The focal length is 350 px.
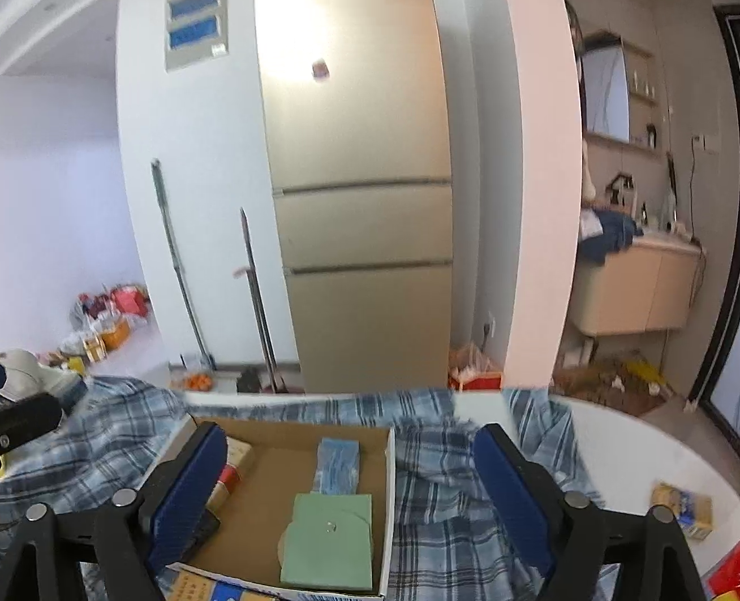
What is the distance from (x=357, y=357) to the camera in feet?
3.820

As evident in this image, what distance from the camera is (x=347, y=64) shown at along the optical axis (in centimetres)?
81.1

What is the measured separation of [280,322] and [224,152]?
2.862 feet

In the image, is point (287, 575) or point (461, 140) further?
point (461, 140)

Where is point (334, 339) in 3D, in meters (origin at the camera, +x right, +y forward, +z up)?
(-0.118, 1.139, -0.128)

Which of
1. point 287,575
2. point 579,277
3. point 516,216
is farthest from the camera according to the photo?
point 579,277

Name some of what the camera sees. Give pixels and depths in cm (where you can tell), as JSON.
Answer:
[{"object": "blue pack", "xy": [339, 466], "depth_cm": 30.9}, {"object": "blue plaid cloth", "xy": [456, 553], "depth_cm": 23.2}, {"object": "open cardboard box", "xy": [292, 463], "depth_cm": 34.0}, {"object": "small yellow packet", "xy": [685, 508]}, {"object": "fridge", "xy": [360, 180], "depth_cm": 94.6}, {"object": "green flat pack", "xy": [329, 542], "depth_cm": 22.8}]

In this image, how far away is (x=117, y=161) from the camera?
2540 millimetres

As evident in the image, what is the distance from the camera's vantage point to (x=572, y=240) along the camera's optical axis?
3.525 feet

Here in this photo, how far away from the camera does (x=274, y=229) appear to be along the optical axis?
4.958 ft

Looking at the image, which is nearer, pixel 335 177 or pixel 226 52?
pixel 335 177

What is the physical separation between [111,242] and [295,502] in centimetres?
340.6

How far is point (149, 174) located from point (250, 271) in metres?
0.831

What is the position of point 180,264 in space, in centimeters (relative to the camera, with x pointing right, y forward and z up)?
(-94.8, 156.2, 19.7)

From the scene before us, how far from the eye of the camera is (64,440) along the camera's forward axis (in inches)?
11.32

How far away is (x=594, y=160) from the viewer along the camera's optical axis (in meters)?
1.317

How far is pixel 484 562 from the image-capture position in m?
0.223

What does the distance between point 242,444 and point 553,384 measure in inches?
64.38
